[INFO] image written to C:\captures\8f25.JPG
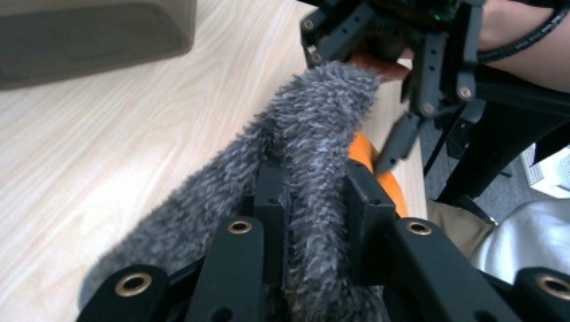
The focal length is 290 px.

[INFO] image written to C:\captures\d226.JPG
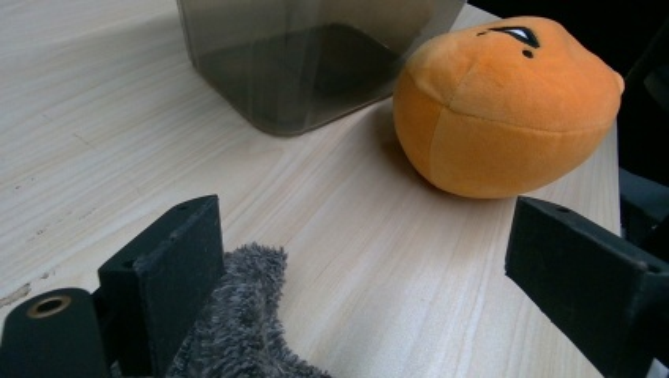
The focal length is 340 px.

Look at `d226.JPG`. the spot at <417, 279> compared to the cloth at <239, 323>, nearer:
The cloth at <239, 323>.
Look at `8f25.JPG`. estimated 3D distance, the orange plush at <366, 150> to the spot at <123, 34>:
0.244 m.
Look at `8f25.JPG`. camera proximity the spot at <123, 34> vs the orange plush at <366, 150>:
The orange plush at <366, 150>.
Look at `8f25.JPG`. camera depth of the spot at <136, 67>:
0.298 m.
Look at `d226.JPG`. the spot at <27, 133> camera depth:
0.202 m.
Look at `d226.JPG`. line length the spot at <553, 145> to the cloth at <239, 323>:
0.168 m.
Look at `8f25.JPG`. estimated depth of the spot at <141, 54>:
0.294 m.
